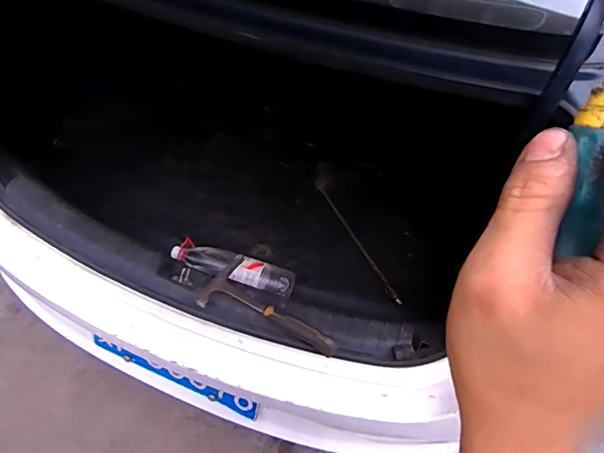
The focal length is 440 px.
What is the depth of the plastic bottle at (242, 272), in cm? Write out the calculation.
Edges: (172, 248), (293, 286)
True size parallel to the image plane ≈ 32.4 cm
Size in pixels = sqrt((293 - 172)^2 + (286 - 248)^2) = 127 px
Distance from the camera = focal length * true size / size in pixels = 440 * 32.4 / 127 = 112.3 cm
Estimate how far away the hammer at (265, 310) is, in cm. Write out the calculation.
Edges: (230, 262), (330, 356)
True size parallel to the image plane ≈ 26.7 cm
Size in pixels = sqrt((330 - 230)^2 + (356 - 262)^2) = 137 px
Distance from the camera = focal length * true size / size in pixels = 440 * 26.7 / 137 = 85.8 cm
